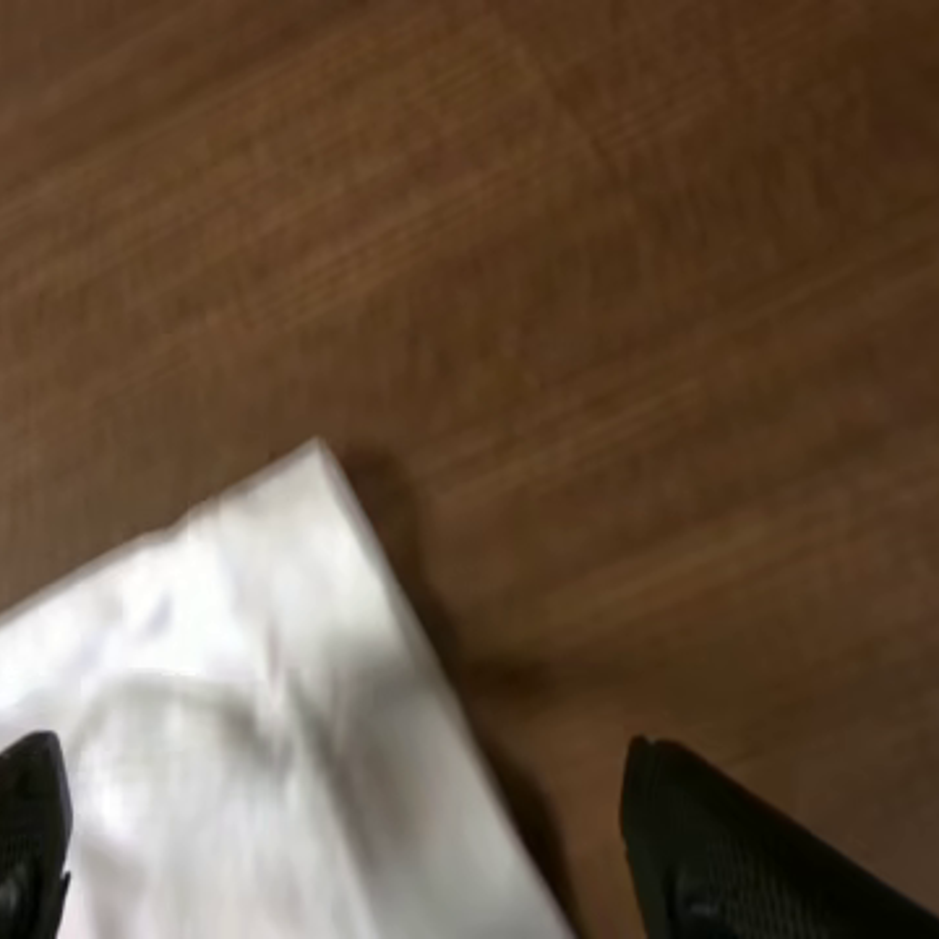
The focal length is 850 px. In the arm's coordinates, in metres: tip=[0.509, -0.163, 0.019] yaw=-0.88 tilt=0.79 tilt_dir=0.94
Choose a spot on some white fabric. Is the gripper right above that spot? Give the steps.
White fabric: pixel (220, 663)
Spot straight below the gripper: (414, 773)
Gap right in the image ≈ -0.031 m
Gap up in the image ≈ 0.016 m
Image right, in the arm's axes = (cos(yaw), sin(yaw)) = (cos(-0.88), sin(-0.88)) = (0.637, -0.771)
Image up, in the arm's axes = (-sin(yaw), cos(yaw)) = (0.771, 0.637)
Move = gap right × image right + gap up × image up = -0.031 × (0.637, -0.771) + 0.016 × (0.771, 0.637) = (-0.007, 0.034) m
Goal = tip + move = (0.509, -0.163) + (-0.007, 0.034) = (0.502, -0.129) m
Length of the move = √((-0.007)² + 0.034²) = 0.035 m
Lined up (within 0.02 m)? 0.035 ≥ 0.02, so no
